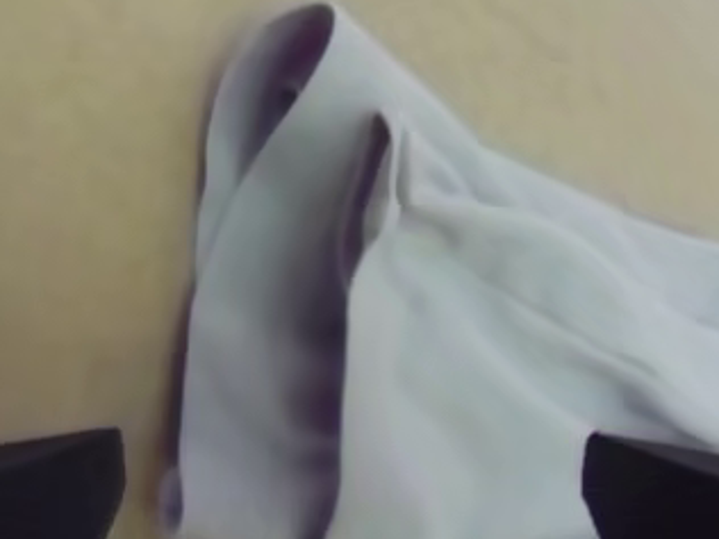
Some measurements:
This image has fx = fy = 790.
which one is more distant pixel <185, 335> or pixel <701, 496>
Pixel <185, 335>
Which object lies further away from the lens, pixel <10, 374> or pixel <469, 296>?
Pixel <469, 296>
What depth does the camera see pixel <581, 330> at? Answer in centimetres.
21.3cm
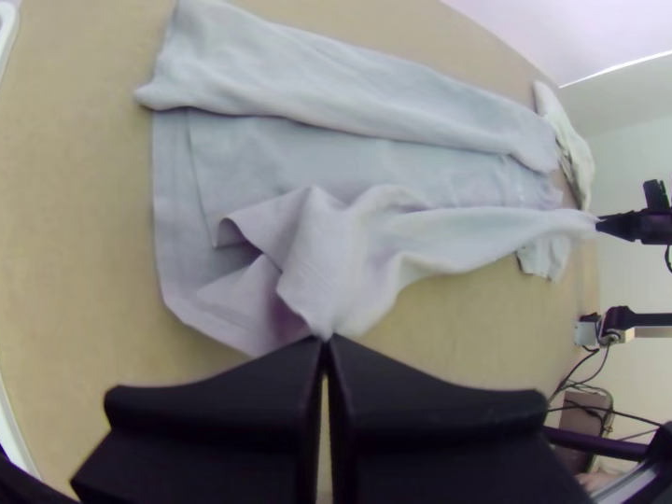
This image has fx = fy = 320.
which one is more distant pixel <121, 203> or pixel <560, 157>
Pixel <560, 157>
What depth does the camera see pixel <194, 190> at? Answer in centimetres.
20.7cm
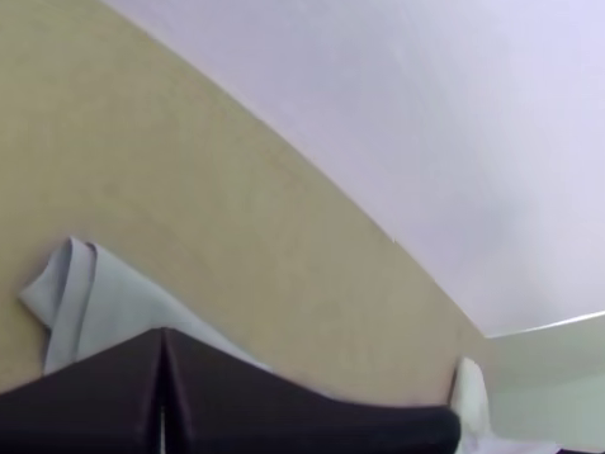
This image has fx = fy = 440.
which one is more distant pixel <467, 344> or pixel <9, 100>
Pixel <467, 344>
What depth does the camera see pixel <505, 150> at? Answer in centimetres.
56.2cm
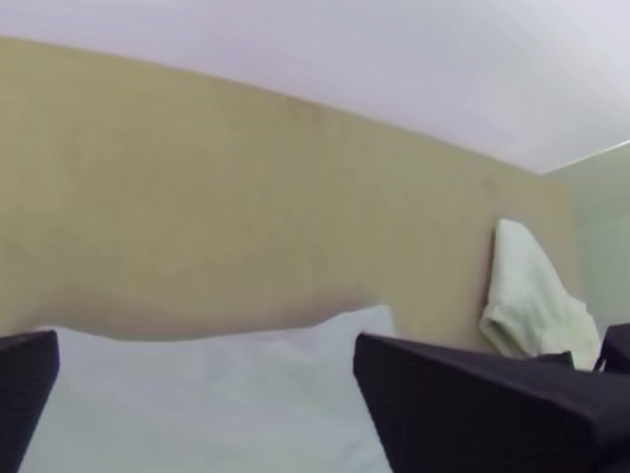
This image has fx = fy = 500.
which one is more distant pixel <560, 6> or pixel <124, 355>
Pixel <560, 6>
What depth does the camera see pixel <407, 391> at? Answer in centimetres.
9.1cm
